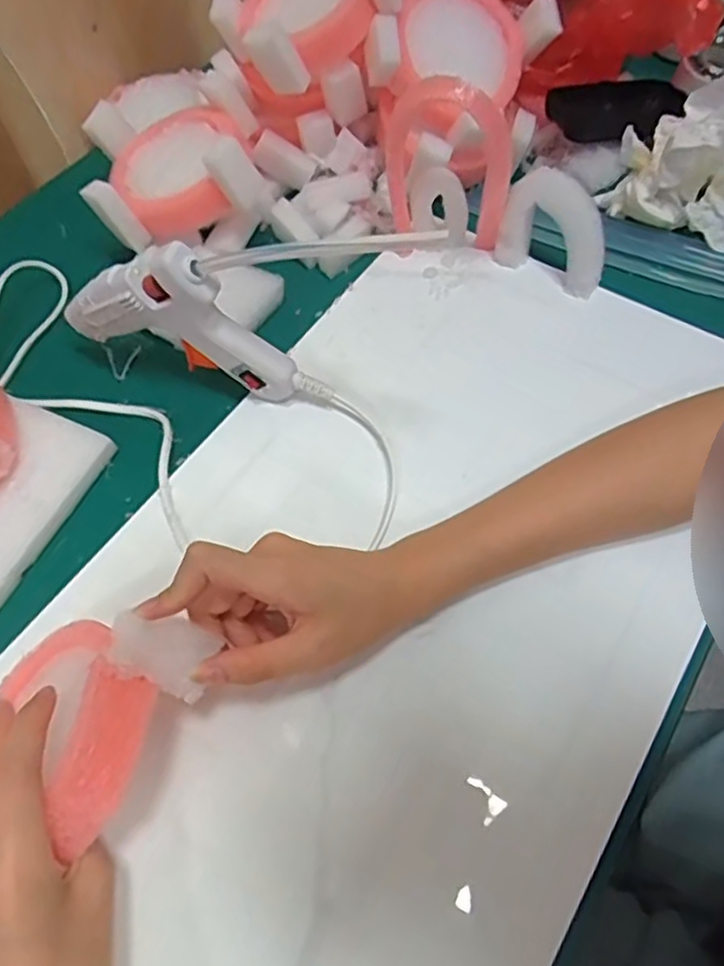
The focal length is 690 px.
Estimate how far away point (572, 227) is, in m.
0.455
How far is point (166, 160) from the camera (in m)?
0.456
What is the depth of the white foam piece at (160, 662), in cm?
29.7
